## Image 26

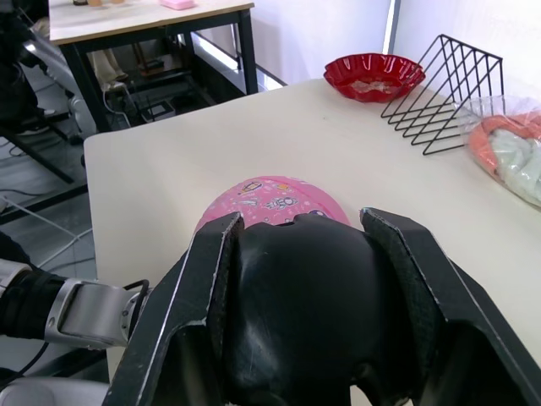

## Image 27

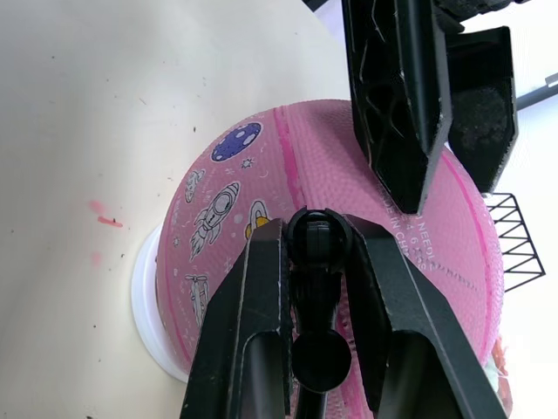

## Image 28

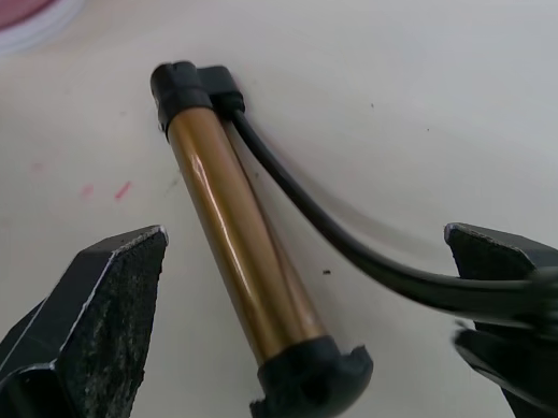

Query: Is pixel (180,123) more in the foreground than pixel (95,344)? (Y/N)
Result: N
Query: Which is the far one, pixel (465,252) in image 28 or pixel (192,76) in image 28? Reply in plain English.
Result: Pixel (192,76) in image 28 sits farther back.
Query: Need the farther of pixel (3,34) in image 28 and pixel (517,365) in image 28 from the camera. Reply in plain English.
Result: I'd go with pixel (3,34) in image 28.
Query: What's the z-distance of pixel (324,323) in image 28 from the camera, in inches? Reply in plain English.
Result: 6.9in or so.
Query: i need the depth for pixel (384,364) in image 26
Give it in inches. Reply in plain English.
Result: The depth is 2.5in.
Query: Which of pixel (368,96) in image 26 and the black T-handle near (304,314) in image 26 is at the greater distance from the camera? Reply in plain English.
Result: Pixel (368,96) in image 26.
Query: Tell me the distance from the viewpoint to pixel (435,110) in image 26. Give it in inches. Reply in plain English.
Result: 28.4in.
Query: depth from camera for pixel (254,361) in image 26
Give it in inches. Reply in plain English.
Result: Approximately 2.4in.
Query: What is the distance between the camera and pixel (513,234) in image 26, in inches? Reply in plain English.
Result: 18.0in.
